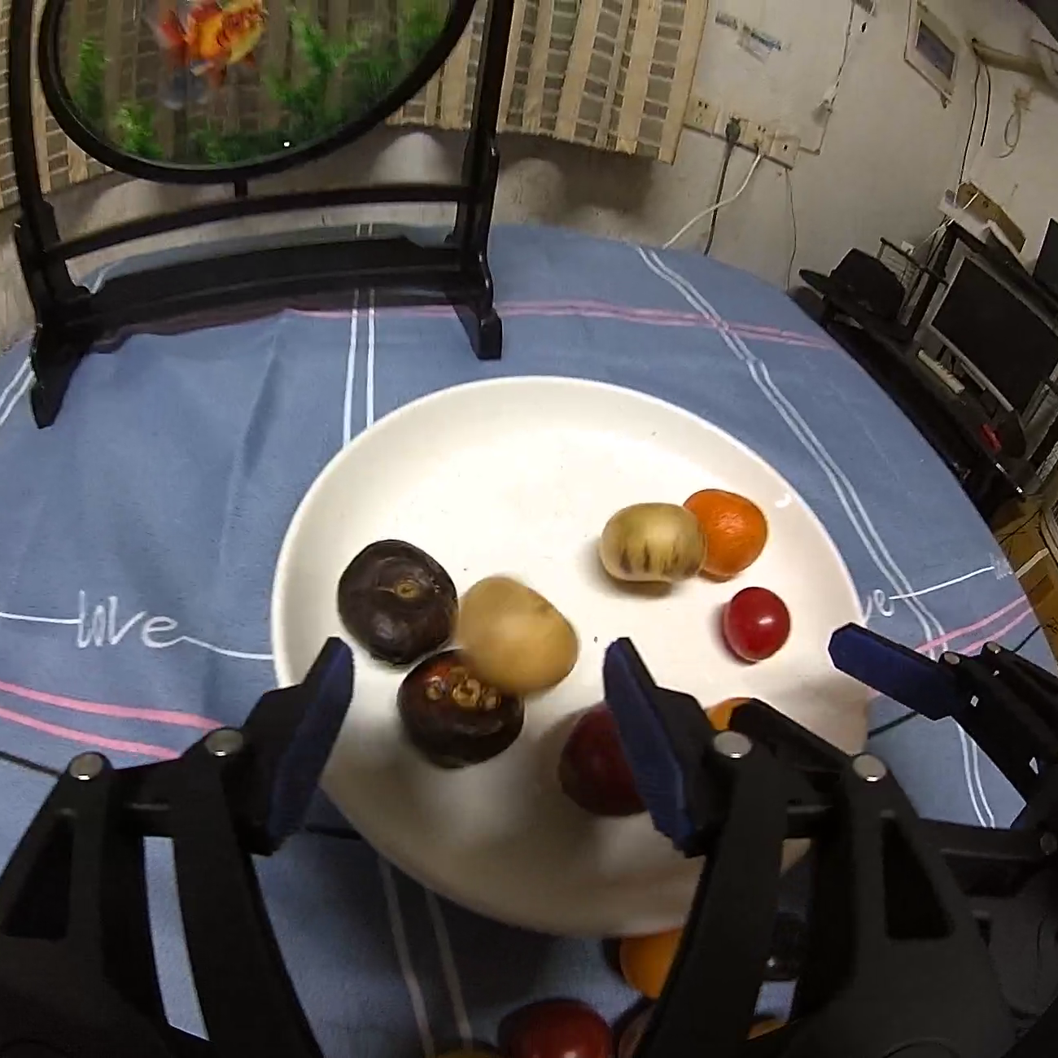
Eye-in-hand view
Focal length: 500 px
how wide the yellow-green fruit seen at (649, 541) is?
approx. 31 mm
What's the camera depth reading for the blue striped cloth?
approx. 178 mm
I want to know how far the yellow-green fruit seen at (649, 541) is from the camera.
approx. 186 mm
